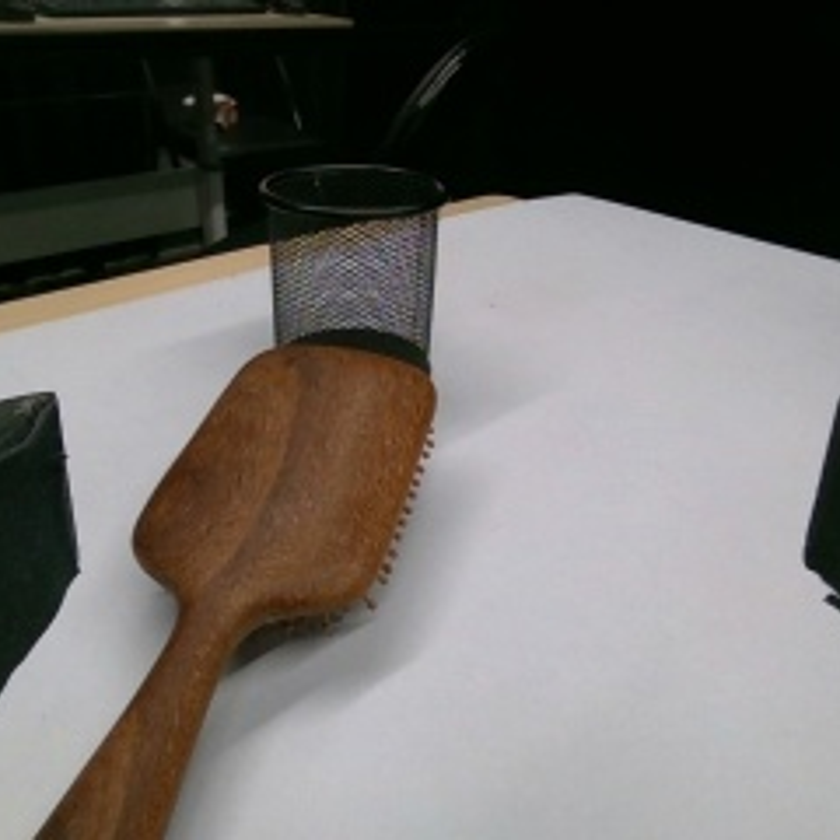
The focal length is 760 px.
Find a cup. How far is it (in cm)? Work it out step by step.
Pixel: (351, 215)
Edge pixels: (270, 253), (431, 270)
Apparent size = √((431 − 270)² + (270 − 253)²) = 162 px
Physical size ≈ 7.6 cm
Distance = focal length × physical size / apparent size = 760 × 7.6 / 162 = 35.7 cm
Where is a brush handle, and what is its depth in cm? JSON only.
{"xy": [117, 803], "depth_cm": 17.1}
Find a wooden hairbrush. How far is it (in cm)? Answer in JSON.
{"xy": [274, 509], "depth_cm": 23.7}
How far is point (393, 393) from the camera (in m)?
0.29
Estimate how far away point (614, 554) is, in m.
0.29
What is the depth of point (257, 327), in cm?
45.6
